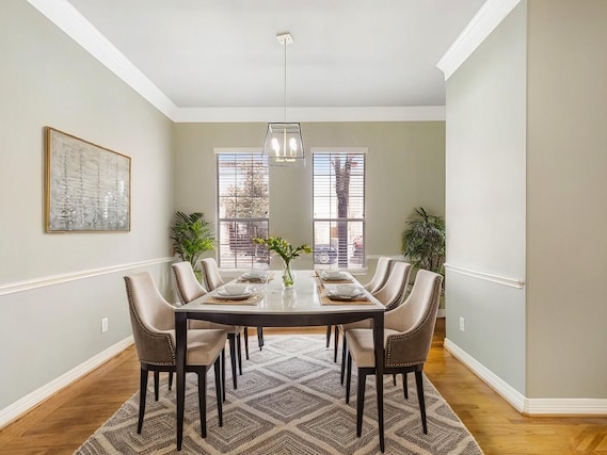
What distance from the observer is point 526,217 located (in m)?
2.60

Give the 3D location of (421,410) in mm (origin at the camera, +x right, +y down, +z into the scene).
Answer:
(695, 1077, 2304)

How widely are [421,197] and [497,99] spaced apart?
2623 millimetres

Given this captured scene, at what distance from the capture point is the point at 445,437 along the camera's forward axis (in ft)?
7.48

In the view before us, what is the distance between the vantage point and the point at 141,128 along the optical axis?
4.46m

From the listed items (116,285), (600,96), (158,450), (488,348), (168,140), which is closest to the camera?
(158,450)

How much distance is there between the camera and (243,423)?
2.45 meters

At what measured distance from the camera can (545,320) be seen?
2589 mm

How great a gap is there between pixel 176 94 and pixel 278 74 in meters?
1.50

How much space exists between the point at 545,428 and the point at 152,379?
2.80 metres

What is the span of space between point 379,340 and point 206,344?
3.38 ft

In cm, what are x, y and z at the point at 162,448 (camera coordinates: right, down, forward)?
(-78, 123, 217)

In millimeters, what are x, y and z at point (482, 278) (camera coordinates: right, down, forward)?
(1466, 419, 3213)

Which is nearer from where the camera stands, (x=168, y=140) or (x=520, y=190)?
(x=520, y=190)

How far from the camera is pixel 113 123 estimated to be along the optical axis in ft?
12.6

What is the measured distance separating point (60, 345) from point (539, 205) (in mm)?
3590

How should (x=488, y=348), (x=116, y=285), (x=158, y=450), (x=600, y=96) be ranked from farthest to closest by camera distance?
(x=116, y=285)
(x=488, y=348)
(x=600, y=96)
(x=158, y=450)

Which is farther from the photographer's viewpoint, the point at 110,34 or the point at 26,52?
the point at 110,34

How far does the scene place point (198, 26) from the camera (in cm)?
323

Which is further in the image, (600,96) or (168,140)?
(168,140)

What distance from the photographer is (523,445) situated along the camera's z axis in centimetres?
222

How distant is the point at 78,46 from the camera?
10.6 feet

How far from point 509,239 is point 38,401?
11.5 ft
